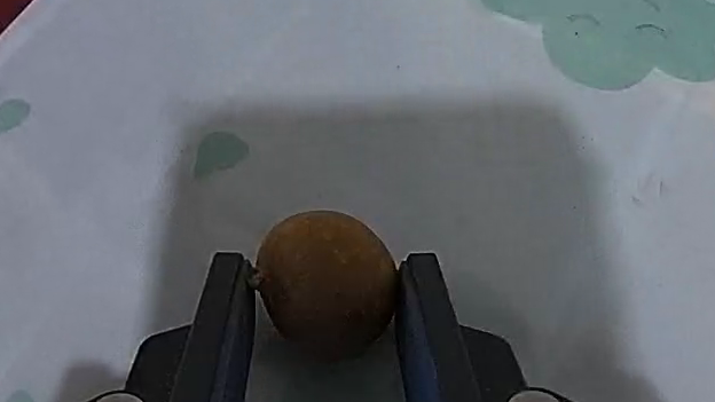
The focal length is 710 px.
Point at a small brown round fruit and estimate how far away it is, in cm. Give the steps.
Location: (324, 267)
Edges: (306, 212), (353, 356)
Apparent span = sqrt((353 - 306)^2 + (356 - 212)^2) = 151 px
Physical span ≈ 2.6 cm
Depth = focal length * physical span / apparent span = 710 * 2.6 / 151 = 12.2 cm
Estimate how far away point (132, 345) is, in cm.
12.8
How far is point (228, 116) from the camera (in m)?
0.164
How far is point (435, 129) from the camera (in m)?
0.153
